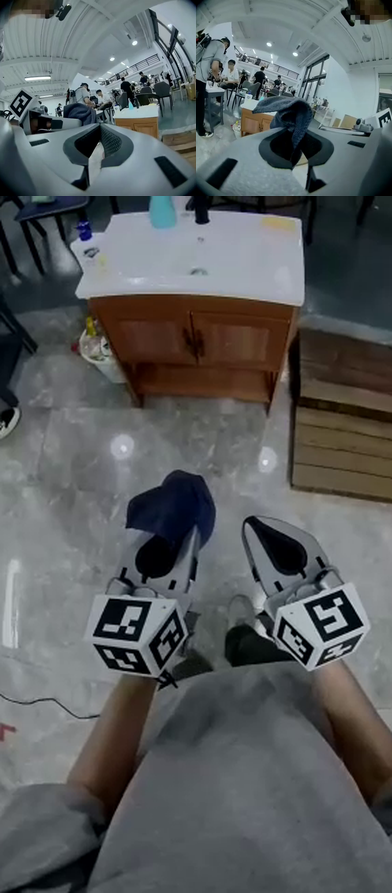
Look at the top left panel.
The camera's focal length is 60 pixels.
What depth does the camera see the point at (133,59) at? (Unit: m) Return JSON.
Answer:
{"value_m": 4.656}
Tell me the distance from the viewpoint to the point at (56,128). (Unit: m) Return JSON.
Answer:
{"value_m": 0.099}
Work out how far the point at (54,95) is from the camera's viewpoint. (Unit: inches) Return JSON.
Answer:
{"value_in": 176.6}
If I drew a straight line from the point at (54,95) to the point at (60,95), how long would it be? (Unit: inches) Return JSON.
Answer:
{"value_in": 22.1}
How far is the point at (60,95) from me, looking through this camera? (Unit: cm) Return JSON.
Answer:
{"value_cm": 490.7}
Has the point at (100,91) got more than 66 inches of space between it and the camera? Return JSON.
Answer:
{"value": true}
